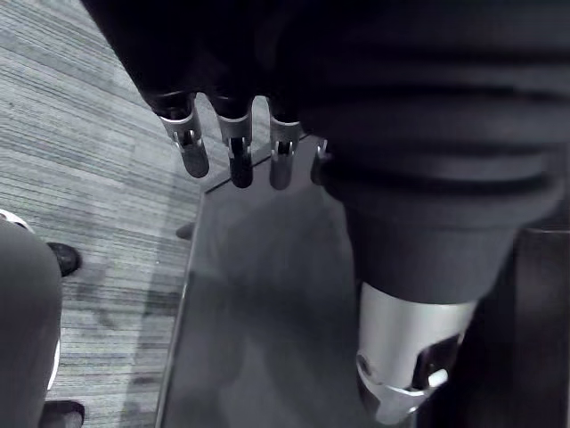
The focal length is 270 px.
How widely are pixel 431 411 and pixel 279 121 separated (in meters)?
0.133

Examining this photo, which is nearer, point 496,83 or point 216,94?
point 496,83

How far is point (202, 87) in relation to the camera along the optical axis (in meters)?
0.079

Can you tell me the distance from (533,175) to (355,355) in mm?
111

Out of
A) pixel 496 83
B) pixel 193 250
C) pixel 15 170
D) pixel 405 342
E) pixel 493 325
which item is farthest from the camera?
pixel 15 170

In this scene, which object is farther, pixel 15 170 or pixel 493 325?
pixel 15 170

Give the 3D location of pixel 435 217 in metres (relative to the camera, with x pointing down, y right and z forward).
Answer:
(-0.001, 0.024, 0.045)

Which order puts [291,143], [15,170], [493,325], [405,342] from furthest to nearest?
[15,170]
[291,143]
[493,325]
[405,342]

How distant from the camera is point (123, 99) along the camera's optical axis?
0.549 meters

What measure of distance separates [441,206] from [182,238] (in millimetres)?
628

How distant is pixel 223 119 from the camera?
13.9 cm

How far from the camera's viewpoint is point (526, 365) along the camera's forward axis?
2.89 inches

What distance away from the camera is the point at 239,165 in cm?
17.9

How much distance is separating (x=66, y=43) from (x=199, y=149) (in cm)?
59.2

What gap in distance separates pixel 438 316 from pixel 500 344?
4.4cm

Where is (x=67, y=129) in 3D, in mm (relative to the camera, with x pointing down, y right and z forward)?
(-175, -420, 498)

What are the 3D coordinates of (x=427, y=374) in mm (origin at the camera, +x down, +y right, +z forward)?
(36, 32, 63)

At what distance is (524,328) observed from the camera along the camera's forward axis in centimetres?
7.5

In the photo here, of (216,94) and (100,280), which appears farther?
(100,280)

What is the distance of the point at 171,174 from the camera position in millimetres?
597

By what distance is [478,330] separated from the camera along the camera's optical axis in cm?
8.4

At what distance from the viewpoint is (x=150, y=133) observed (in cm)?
57.5
